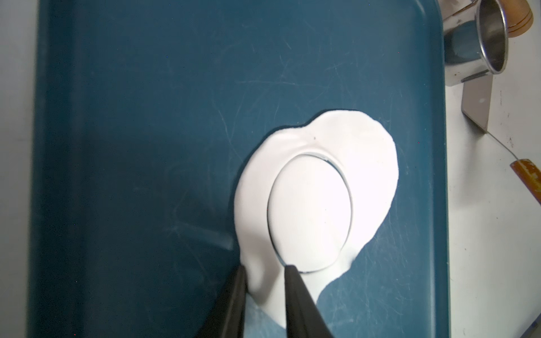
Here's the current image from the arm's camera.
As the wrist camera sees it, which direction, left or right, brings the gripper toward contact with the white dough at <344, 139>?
right
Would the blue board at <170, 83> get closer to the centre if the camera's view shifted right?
no
